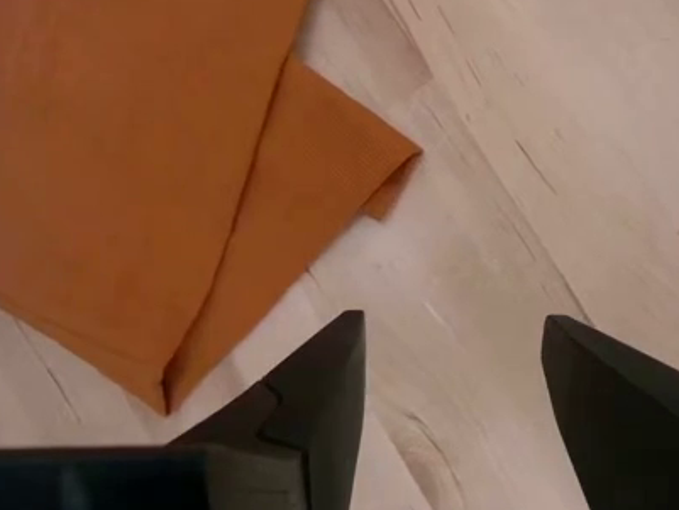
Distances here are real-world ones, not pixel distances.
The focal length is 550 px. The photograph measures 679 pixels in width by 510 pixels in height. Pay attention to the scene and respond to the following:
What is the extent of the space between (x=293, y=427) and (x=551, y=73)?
198mm

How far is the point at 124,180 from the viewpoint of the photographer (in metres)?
0.25

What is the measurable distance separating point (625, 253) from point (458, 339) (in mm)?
74

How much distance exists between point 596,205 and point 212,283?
0.16 meters

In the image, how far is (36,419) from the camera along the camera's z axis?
261mm

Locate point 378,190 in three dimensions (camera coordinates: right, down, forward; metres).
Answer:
(0.017, -0.027, 0.225)

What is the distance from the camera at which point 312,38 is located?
23.8cm

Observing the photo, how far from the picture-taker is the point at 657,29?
0.20 m

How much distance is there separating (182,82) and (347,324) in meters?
0.18

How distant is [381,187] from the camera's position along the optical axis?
0.741ft

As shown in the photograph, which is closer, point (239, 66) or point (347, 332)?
point (347, 332)

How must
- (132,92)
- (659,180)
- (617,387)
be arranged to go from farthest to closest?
(132,92)
(659,180)
(617,387)

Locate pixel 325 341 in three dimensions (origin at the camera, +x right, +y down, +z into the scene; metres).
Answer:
(-0.002, 0.014, 0.091)

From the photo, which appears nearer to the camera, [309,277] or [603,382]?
[603,382]

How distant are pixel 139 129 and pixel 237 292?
8.5 centimetres

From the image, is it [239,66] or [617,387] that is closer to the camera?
[617,387]

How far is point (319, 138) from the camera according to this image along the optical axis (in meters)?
0.23

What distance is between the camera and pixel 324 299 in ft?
0.76

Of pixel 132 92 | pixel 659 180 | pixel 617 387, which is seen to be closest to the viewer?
pixel 617 387

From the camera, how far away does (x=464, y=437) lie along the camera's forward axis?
0.22 metres

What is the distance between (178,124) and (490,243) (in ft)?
0.47

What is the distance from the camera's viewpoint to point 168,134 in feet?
0.81

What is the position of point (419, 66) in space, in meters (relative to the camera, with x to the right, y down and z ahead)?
(0.034, -0.079, 0.226)
